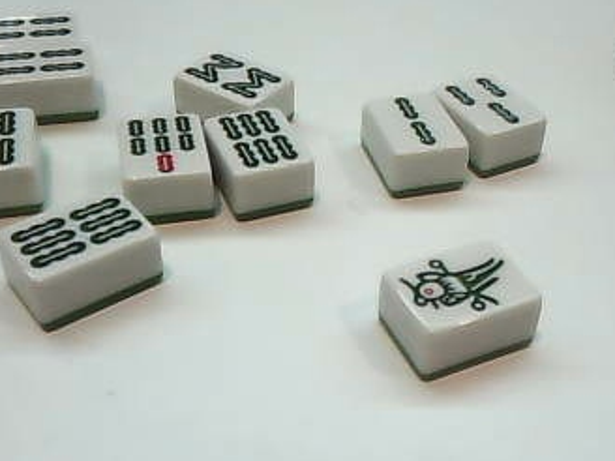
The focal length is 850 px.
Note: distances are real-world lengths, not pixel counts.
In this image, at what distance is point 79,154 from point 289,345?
14.1 centimetres

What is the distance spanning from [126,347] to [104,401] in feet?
0.073

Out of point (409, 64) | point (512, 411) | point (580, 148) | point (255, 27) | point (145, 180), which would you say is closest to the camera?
point (512, 411)

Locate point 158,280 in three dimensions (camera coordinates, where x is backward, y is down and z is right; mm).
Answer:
(-301, 17, -52)

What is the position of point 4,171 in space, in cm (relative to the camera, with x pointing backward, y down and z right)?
(-31.5, -2.1, -10.9)

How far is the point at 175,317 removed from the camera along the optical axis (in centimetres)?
28.7

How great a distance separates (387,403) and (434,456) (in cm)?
2.3

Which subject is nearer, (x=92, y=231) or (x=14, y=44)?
(x=92, y=231)

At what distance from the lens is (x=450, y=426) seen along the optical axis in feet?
0.828

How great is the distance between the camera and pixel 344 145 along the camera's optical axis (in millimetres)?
371

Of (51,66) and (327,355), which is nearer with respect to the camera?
(327,355)

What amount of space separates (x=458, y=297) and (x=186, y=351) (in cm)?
8.8

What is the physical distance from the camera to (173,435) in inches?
9.84

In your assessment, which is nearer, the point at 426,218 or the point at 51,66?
the point at 426,218

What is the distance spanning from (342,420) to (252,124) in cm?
13.5

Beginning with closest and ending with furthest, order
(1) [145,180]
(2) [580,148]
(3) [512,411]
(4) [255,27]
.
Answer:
(3) [512,411]
(1) [145,180]
(2) [580,148]
(4) [255,27]

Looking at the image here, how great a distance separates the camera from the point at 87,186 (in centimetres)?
34.6

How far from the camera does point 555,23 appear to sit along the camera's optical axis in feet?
1.543

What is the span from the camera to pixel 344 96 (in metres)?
0.404

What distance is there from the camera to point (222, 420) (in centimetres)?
25.4

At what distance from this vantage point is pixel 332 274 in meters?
0.304

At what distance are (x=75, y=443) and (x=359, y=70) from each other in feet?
0.798

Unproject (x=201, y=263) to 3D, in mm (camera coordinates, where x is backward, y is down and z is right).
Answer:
(-309, 12, -38)
